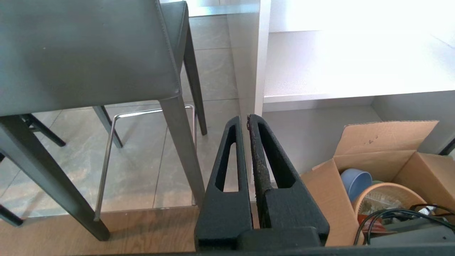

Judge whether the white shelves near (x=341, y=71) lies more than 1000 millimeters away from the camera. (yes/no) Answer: no
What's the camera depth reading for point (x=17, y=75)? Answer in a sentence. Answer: From where the picture was taken, point (x=17, y=75) is about 345 millimeters away.
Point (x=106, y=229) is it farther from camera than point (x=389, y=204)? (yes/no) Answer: yes
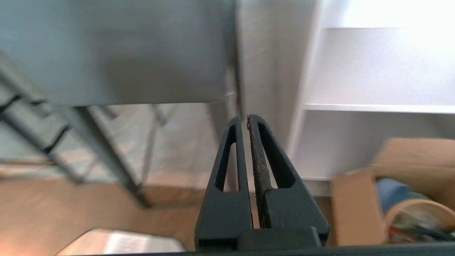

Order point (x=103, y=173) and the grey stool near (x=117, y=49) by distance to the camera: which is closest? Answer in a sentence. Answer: The nearer to the camera, of point (x=103, y=173) and the grey stool near (x=117, y=49), is the grey stool near (x=117, y=49).
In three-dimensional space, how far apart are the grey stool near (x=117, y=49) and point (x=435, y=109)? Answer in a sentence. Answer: distance from the grey stool near (x=117, y=49) to point (x=435, y=109) is roughly 602 millimeters
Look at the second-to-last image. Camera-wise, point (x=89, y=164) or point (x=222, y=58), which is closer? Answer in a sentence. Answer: Comparing how far point (x=89, y=164) and point (x=222, y=58) are from the camera, the nearer is point (x=89, y=164).
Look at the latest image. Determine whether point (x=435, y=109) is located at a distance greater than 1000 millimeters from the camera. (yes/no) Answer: no
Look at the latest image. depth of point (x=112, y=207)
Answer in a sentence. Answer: The camera sees point (x=112, y=207) at a depth of 870 millimeters.
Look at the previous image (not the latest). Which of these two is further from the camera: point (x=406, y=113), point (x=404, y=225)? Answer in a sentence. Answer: Ranking point (x=406, y=113) and point (x=404, y=225) by depth, the farther comes out as point (x=406, y=113).
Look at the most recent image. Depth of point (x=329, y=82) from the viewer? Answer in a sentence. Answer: Point (x=329, y=82) has a depth from the camera of 522 millimeters.
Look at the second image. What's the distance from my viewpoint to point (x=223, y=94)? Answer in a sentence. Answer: The camera is separated from point (x=223, y=94) by 430 millimeters.
